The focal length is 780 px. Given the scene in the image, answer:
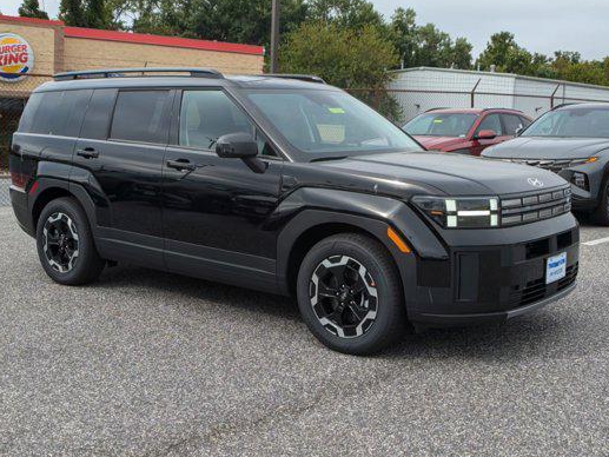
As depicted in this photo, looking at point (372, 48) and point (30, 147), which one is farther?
point (372, 48)

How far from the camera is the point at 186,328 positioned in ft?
17.5

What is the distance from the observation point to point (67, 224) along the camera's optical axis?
6434mm

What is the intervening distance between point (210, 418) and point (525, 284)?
6.66 ft

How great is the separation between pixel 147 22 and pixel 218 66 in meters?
40.4

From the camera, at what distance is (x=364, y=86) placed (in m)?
49.5

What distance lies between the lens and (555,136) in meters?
11.0

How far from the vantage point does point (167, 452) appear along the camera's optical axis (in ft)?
11.1

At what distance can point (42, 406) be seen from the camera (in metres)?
3.89

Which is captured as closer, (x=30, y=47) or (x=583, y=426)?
(x=583, y=426)

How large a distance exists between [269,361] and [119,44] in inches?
1060

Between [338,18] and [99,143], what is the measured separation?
70134 millimetres

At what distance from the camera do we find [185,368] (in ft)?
14.8

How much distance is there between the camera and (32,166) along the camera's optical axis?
672 centimetres

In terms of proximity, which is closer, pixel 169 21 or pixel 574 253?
pixel 574 253

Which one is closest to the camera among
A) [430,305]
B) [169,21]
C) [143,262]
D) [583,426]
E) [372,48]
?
[583,426]

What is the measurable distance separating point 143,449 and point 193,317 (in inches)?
87.1

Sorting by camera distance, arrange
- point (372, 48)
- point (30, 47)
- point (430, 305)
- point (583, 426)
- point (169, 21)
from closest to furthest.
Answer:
point (583, 426) < point (430, 305) < point (30, 47) < point (372, 48) < point (169, 21)

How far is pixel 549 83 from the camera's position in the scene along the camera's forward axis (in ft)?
129

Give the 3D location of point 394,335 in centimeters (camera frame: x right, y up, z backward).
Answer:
(53, -63, -458)

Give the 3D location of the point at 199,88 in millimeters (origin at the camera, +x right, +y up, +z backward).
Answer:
(-773, 1029, -5686)

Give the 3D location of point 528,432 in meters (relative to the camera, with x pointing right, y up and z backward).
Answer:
(1.04, -0.95, -3.65)

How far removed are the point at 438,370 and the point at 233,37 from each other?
61.8 m
